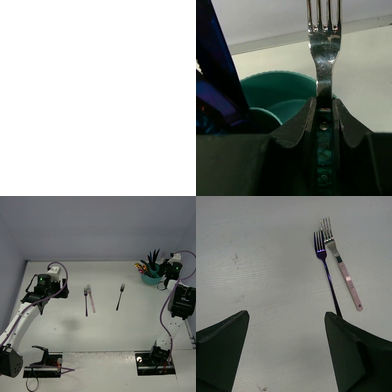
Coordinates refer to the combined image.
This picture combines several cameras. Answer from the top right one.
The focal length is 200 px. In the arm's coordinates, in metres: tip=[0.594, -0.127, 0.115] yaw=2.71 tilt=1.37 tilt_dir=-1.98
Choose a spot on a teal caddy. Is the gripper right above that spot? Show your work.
Teal caddy: pixel (280, 83)
Going straight down, the gripper lands at: (324, 102)
Error right in the image ≈ -0.052 m
Error up in the image ≈ 0.038 m
Image right, in the arm's axes = (cos(yaw), sin(yaw)) = (cos(2.71), sin(2.71)) = (-0.908, 0.418)
Image up, in the arm's axes = (-sin(yaw), cos(yaw)) = (-0.418, -0.908)
Move = error right × image right + error up × image up = -0.052 × (-0.908, 0.418) + 0.038 × (-0.418, -0.908) = (0.031, -0.056) m
New position = tip + move = (0.594, -0.127) + (0.031, -0.056) = (0.625, -0.183) m
Distance to move = √(0.031² + (-0.056)²) = 0.064 m
Lined up (within 0.02 m)? 0.064 ≥ 0.02, so no
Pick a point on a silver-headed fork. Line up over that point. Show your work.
Silver-headed fork: pixel (324, 41)
Going straight down, the gripper lands at: (324, 102)
Error right in the image ≈ 0.005 m
Error up in the image ≈ 0.035 m
Image right, in the arm's axes = (cos(yaw), sin(yaw)) = (cos(2.71), sin(2.71)) = (-0.908, 0.418)
Image up, in the arm's axes = (-sin(yaw), cos(yaw)) = (-0.418, -0.908)
Move = error right × image right + error up × image up = 0.005 × (-0.908, 0.418) + 0.035 × (-0.418, -0.908) = (-0.019, -0.030) m
New position = tip + move = (0.594, -0.127) + (-0.019, -0.030) = (0.575, -0.157) m
Distance to move = √((-0.019)² + (-0.030)²) = 0.036 m
Lined up already (within 0.02 m)? 0.036 ≥ 0.02, so no
